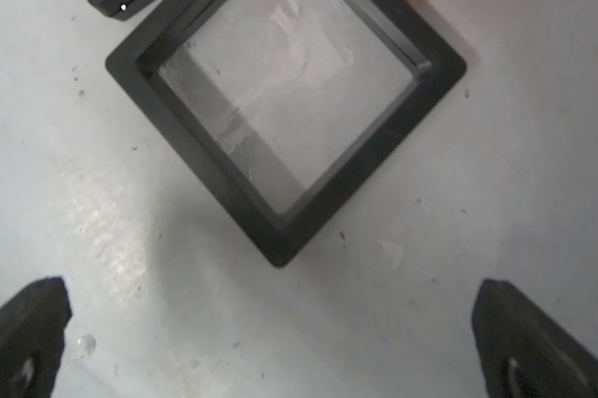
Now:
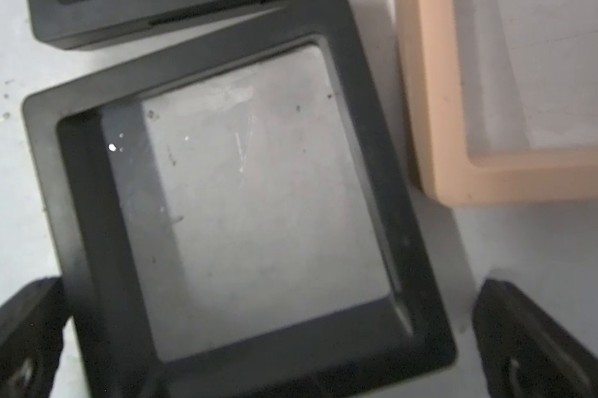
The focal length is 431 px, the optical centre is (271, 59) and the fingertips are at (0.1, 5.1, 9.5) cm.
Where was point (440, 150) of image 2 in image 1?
out of view
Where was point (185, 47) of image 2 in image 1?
out of view
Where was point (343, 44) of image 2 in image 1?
out of view
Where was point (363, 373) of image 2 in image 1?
[403, 118]
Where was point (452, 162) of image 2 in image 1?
out of view
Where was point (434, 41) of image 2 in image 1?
out of view
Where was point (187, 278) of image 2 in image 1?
[270, 147]
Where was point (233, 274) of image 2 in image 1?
[297, 129]
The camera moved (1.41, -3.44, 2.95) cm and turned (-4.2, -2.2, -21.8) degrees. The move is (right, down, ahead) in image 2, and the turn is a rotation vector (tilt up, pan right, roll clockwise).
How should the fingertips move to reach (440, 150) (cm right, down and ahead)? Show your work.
Same point in image 1: out of view, so can't triangulate
Depth: about 8.5 cm
Right of the camera = (x - centre x) * depth / focal length = (440 - 271) * 8.5 / 431 = 3.3 cm
Down from the camera = (y - centre y) * depth / focal length = (150 - 59) * 8.5 / 431 = 1.8 cm
Offset = (right, down, depth) - fingertips = (3.3, 1.8, 8.5) - (0.1, 5.1, 9.5) = (3.2, -3.3, -1.0) cm
Is that point where the fingertips would close? no
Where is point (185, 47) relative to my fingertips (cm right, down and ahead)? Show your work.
Same point in image 1: out of view, so can't triangulate
Depth: about 9.1 cm
Right of the camera = (x - centre x) * depth / focal length = (185 - 271) * 9.1 / 431 = -1.8 cm
Down from the camera = (y - centre y) * depth / focal length = (47 - 59) * 9.1 / 431 = -0.3 cm
Offset = (right, down, depth) - fingertips = (-1.8, -0.3, 9.1) - (0.1, 5.1, 9.5) = (-1.9, -5.4, -0.4) cm
Is that point where the fingertips would close? no
